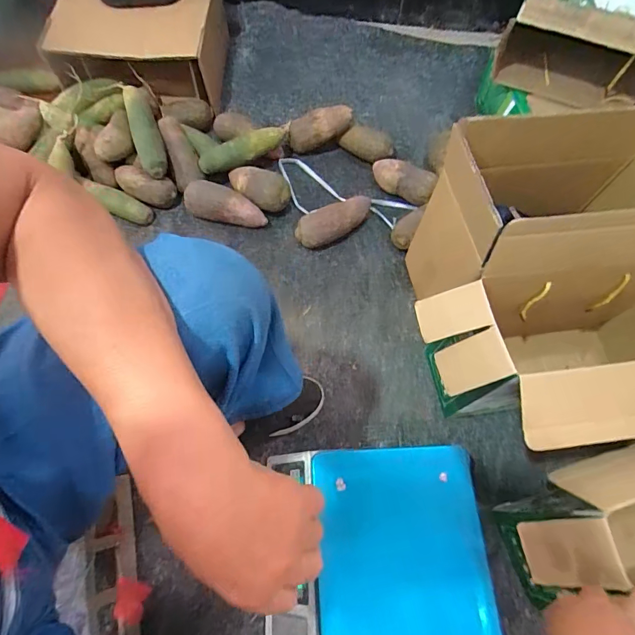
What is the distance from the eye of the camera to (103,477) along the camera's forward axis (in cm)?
34.8

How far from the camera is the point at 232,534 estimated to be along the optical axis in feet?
0.702

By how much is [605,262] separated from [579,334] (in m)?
0.298

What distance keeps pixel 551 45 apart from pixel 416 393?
0.770m

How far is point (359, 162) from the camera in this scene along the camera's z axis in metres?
0.943

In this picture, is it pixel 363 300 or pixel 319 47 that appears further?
pixel 319 47

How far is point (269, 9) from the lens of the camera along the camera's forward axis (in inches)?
41.07

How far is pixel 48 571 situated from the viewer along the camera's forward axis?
14.28 inches

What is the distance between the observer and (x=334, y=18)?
106.8cm

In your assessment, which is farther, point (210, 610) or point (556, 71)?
point (556, 71)

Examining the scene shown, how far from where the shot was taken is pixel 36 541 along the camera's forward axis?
0.358 metres

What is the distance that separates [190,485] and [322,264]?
66.7 cm

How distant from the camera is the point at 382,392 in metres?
0.713

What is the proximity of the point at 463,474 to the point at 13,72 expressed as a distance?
1261 mm

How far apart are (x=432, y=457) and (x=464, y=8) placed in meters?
1.116

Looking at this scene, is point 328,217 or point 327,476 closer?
point 327,476

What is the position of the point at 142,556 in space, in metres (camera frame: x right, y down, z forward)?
(-0.264, 0.362, 0.606)

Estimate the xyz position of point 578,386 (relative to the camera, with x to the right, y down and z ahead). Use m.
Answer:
(0.309, 0.081, 0.475)

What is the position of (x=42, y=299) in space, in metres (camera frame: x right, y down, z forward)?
(-0.170, -0.011, 0.248)

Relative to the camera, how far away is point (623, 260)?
0.535 metres

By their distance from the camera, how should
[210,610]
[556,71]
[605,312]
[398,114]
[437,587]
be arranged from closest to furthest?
[437,587] < [210,610] < [605,312] < [556,71] < [398,114]

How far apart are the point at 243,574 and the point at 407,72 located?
1230 mm

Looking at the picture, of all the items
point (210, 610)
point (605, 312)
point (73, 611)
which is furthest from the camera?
point (605, 312)
